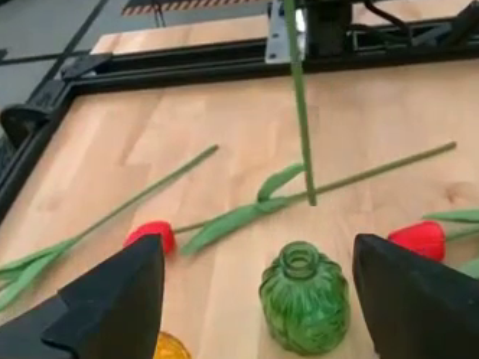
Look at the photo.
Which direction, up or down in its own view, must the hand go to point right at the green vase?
Down
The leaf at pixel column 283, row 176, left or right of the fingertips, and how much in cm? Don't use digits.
Right five centimetres
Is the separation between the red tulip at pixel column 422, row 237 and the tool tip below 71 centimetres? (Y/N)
Y
